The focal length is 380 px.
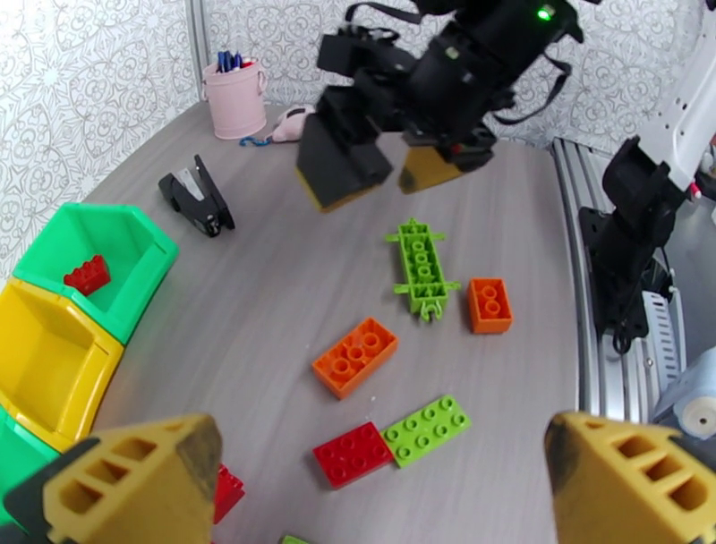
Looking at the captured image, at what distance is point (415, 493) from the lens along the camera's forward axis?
0.737ft

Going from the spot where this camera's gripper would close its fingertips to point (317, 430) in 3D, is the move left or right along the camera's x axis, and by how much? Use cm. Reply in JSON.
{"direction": "left", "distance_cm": 4.5}

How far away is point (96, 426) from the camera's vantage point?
0.757 ft

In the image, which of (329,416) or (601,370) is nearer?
(329,416)

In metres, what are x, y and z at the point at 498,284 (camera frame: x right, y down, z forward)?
(0.115, 0.022, 0.334)

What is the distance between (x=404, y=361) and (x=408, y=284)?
0.222ft

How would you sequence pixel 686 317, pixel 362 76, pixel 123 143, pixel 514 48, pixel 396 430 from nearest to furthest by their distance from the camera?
pixel 514 48, pixel 362 76, pixel 396 430, pixel 686 317, pixel 123 143

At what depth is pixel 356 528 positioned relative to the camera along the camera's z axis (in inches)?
8.08

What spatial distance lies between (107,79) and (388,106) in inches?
22.80

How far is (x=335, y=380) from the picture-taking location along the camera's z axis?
27.5 centimetres

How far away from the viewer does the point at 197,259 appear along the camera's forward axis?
0.370 metres

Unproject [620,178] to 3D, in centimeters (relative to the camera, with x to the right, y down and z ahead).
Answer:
(23.4, -7.7, 28.9)

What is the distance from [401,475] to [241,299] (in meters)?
0.215

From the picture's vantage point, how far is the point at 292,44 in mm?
617

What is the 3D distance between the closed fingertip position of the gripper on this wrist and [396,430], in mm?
175

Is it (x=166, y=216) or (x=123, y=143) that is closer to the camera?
(x=166, y=216)

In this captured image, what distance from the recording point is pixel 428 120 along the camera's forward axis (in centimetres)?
21.0

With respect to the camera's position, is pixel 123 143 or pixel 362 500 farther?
pixel 123 143

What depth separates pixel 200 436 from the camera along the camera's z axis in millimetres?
81

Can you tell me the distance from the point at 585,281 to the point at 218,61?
0.619m

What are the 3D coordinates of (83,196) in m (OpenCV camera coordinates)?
(-0.496, -0.108, 0.473)

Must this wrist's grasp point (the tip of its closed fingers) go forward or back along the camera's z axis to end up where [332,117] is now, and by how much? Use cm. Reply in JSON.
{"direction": "forward", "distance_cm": 11.7}

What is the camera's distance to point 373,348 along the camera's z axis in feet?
0.940

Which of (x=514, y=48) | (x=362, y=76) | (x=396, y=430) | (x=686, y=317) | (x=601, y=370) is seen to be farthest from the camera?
(x=686, y=317)

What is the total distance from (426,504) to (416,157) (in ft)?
0.908

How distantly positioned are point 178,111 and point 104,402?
0.626m

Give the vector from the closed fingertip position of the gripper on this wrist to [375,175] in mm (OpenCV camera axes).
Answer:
(-2, -95, 115)
